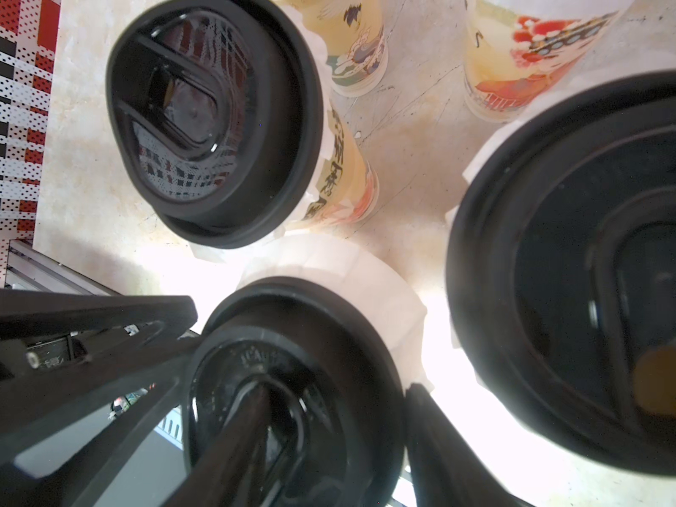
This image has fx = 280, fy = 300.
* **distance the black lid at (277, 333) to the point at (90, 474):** 7.9 cm
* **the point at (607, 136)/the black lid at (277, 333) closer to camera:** the point at (607, 136)
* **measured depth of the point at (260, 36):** 8.9 cm
